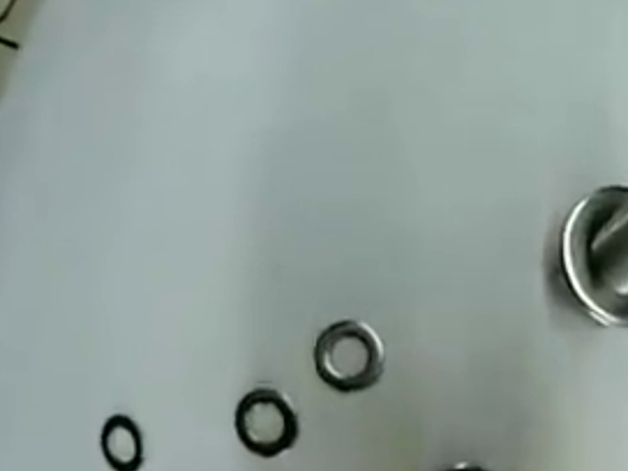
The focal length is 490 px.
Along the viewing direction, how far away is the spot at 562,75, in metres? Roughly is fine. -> 0.14 m
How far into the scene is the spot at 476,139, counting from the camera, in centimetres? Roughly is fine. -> 14 cm
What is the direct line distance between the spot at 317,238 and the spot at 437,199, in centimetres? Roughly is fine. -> 4 cm
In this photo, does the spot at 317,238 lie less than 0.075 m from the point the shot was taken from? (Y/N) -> N
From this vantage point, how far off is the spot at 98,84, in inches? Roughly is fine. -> 7 in
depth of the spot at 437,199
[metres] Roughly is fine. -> 0.13 m
